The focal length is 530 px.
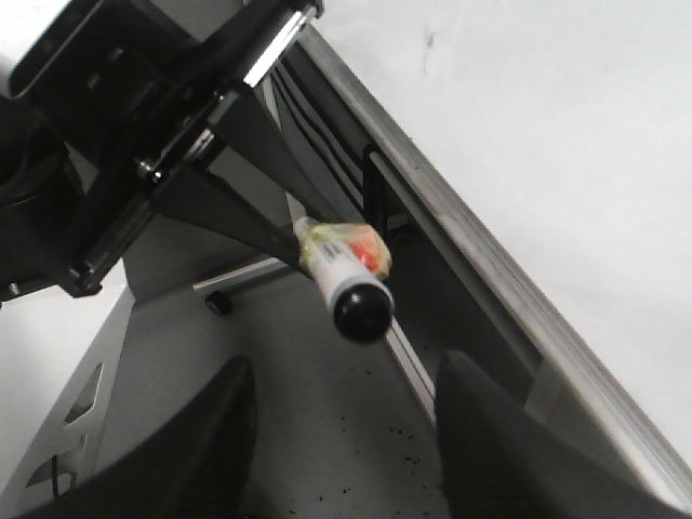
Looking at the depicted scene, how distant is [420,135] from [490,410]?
0.965 feet

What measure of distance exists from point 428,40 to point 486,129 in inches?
3.71

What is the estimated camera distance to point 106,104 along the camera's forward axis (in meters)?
0.189

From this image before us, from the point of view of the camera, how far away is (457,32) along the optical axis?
13.80 inches

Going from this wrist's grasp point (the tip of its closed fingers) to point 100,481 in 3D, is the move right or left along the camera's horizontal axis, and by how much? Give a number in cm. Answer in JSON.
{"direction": "left", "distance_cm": 3.3}

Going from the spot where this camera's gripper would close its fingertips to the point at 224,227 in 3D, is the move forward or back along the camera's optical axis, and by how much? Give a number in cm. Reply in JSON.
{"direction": "forward", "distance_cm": 8.5}

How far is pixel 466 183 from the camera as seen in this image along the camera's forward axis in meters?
0.322

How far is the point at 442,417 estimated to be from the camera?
109mm

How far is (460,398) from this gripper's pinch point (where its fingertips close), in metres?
0.030

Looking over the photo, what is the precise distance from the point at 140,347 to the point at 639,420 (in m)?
1.291

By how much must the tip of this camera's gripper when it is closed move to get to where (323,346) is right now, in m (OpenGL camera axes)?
(-0.065, -0.208, -1.173)

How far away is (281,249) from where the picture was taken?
0.199m

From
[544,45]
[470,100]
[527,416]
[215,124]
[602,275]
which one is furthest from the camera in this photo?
[470,100]

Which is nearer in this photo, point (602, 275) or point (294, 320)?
point (602, 275)

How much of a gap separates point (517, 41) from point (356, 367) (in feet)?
3.348

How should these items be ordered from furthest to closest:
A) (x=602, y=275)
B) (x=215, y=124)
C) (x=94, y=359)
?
(x=94, y=359), (x=602, y=275), (x=215, y=124)

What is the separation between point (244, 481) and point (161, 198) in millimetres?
126

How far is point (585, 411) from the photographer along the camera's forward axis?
0.244 m

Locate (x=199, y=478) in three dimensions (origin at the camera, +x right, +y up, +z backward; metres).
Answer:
(-0.021, -0.032, -0.074)

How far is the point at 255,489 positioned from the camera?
107.8 cm

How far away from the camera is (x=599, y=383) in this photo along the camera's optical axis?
24.1 cm

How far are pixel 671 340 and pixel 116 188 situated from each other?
9.18 inches

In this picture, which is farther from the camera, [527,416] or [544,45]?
[544,45]

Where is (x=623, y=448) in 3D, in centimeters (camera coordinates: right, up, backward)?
(11.6, -8.5, -22.8)

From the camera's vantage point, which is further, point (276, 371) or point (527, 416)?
point (276, 371)

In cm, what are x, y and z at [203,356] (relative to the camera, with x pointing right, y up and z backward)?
(-35.9, -26.4, -130.1)

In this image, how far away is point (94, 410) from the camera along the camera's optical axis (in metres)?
0.462
